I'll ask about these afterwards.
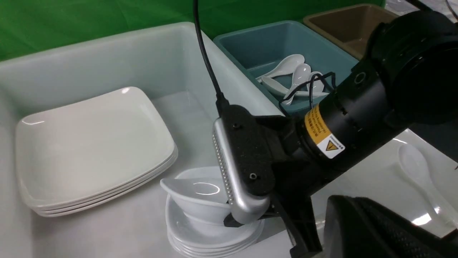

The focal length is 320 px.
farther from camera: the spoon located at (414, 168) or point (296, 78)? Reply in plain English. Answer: Checking the spoon located at (414, 168) against point (296, 78), the farther from the camera turns out to be point (296, 78).
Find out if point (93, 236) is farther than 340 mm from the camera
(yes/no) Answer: yes
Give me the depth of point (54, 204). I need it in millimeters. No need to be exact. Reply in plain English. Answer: Point (54, 204) is at a depth of 450 mm.
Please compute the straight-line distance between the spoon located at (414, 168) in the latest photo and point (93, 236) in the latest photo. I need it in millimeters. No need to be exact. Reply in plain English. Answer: The distance from the spoon located at (414, 168) in the latest photo to point (93, 236) in the latest photo is 510 mm.
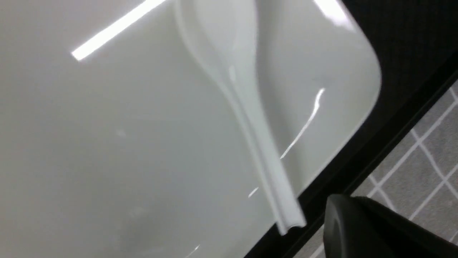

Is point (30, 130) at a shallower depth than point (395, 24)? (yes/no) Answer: yes
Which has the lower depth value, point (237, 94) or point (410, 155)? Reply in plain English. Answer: For point (237, 94) versus point (410, 155), closer to the camera is point (237, 94).
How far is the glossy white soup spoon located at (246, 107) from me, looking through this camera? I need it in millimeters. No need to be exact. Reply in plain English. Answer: The distance from the camera to the glossy white soup spoon located at (246, 107) is 195 mm.
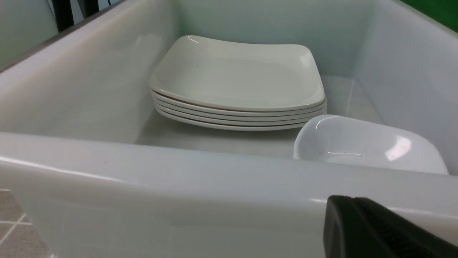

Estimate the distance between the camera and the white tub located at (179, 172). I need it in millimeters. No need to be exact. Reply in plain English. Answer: The z-distance from the camera to the white tub located at (179, 172) is 142 mm.
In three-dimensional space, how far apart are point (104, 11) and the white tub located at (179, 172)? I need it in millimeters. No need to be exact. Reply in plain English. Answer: As the crow flies, point (104, 11) to the white tub located at (179, 172) is 291 mm.
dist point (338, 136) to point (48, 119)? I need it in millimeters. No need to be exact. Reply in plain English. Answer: The straight-line distance between point (338, 136) and point (48, 119) is 258 mm.
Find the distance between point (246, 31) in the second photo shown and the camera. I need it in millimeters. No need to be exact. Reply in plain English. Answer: Point (246, 31) in the second photo shown is at a depth of 190 mm.
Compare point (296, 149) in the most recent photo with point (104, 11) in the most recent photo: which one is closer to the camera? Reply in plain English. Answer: The nearer to the camera, of point (296, 149) in the most recent photo and point (104, 11) in the most recent photo, is point (296, 149) in the most recent photo.
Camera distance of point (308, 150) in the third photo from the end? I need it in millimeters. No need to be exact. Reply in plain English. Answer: From where the picture was taken, point (308, 150) in the third photo from the end is about 267 mm away.
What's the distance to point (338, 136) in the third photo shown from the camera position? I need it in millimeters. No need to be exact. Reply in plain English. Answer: Point (338, 136) in the third photo shown is at a depth of 325 mm.
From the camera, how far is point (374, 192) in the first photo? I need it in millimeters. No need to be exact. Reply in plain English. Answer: As far as I can tell, point (374, 192) in the first photo is 516 mm from the camera.
